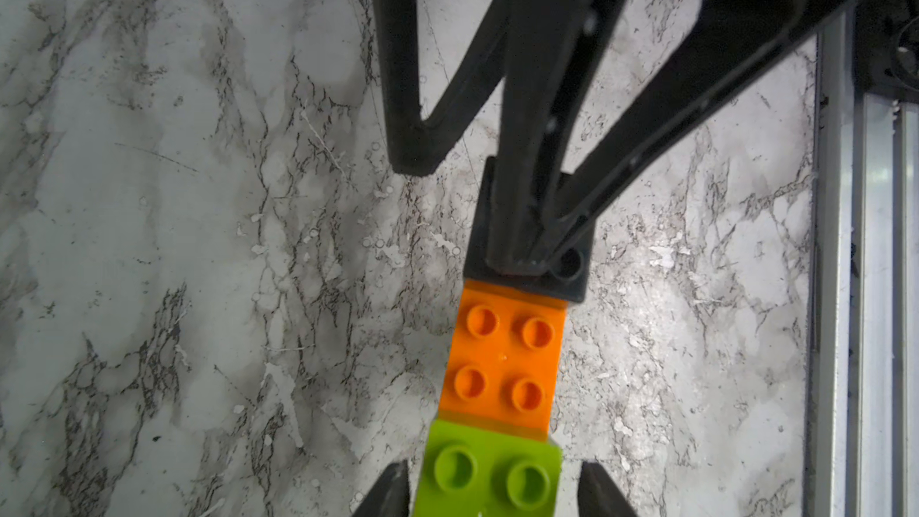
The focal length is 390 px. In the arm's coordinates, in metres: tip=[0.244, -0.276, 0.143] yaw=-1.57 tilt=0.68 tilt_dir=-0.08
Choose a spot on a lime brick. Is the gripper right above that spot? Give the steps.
Lime brick: pixel (482, 514)
Spot straight below the gripper: (488, 481)
Gap right in the picture: about -0.002 m
Gap up in the picture: about -0.002 m
Picture right, in the arm's axes = (cos(yaw), sin(yaw)) = (cos(-1.57), sin(-1.57)) = (0.001, -1.000)
Picture up, in the arm's axes = (-sin(yaw), cos(yaw)) = (1.000, 0.001)
Move = gap right * picture right + gap up * picture up = -0.002 * (0.001, -1.000) + (-0.002) * (1.000, 0.001) = (-0.002, 0.002) m
New position = tip + move = (0.244, -0.276) + (-0.002, 0.002) = (0.242, -0.274) m
Distance to move = sqrt((-0.002)^2 + 0.002^2) = 0.003 m
Lined up (within 0.02 m)? 0.003 < 0.02, so yes
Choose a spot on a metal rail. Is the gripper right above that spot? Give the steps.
Metal rail: pixel (884, 328)
Spot straight below the gripper: (488, 481)
Gap right in the picture: about 0.264 m
Gap up in the picture: about 0.043 m
Picture right, in the arm's axes = (cos(yaw), sin(yaw)) = (cos(-1.57), sin(-1.57)) = (0.001, -1.000)
Picture up, in the arm's axes = (-sin(yaw), cos(yaw)) = (1.000, 0.001)
Move = gap right * picture right + gap up * picture up = 0.264 * (0.001, -1.000) + 0.043 * (1.000, 0.001) = (0.043, -0.264) m
New position = tip + move = (0.244, -0.276) + (0.043, -0.264) = (0.287, -0.540) m
Distance to move = sqrt(0.043^2 + (-0.264)^2) = 0.267 m
Lined up (within 0.02 m)? 0.267 >= 0.02, so no
